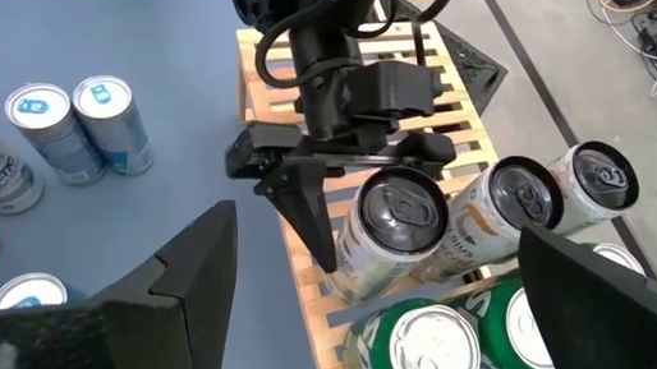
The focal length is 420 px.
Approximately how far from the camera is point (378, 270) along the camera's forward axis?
259 mm

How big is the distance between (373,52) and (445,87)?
0.317ft

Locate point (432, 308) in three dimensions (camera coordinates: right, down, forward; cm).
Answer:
(6.2, 7.4, 24.3)

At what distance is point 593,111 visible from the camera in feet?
6.365

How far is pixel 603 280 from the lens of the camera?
71 mm

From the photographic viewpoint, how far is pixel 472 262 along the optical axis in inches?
11.93

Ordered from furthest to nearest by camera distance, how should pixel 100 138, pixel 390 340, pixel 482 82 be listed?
pixel 482 82 → pixel 100 138 → pixel 390 340

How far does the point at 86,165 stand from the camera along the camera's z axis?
19.38 inches

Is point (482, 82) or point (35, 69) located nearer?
point (35, 69)

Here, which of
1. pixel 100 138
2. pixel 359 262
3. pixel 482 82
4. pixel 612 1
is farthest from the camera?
pixel 612 1

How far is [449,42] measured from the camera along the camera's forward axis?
3.756ft

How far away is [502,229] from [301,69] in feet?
0.641

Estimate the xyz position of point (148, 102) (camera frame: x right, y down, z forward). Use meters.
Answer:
(-0.246, -0.113, 0.587)

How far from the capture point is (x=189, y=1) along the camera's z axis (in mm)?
673

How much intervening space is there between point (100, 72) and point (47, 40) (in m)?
0.085

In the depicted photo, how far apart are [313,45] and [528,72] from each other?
198.4 cm

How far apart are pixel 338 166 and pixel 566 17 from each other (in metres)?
2.535

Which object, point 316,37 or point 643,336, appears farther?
point 316,37

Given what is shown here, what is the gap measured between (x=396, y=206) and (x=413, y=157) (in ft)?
0.325

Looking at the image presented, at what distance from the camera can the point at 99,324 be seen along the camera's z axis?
45 mm

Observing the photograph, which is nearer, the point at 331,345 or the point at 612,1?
the point at 331,345

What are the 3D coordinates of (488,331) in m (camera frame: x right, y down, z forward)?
(0.103, 0.095, 0.260)

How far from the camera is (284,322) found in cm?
50.2
